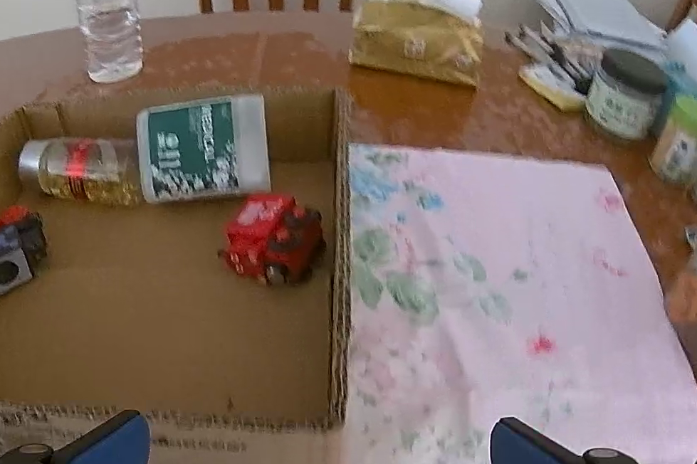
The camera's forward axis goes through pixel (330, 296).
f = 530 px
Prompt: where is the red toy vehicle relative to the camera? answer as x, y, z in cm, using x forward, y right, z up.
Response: (28.6, -2.5, 3.3)

